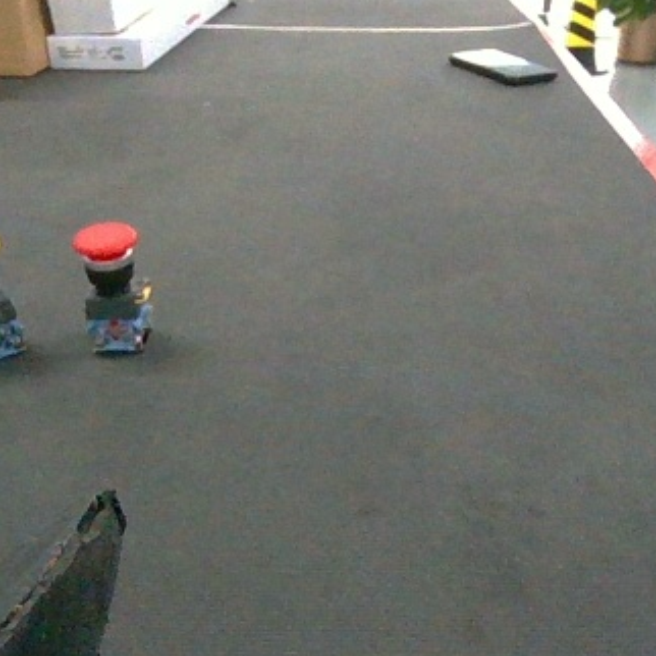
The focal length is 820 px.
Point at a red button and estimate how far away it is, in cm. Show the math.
Pixel: (104, 241)
Edge pixels: (74, 242), (137, 242)
Apparent size = 137 − 74 = 63 px
Physical size ≈ 3.8 cm
Distance from the camera = focal length × physical size ÷ apparent size = 820 × 3.8 ÷ 63 = 49.5 cm
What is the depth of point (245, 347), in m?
0.536
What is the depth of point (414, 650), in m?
0.338
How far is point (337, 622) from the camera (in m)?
0.349
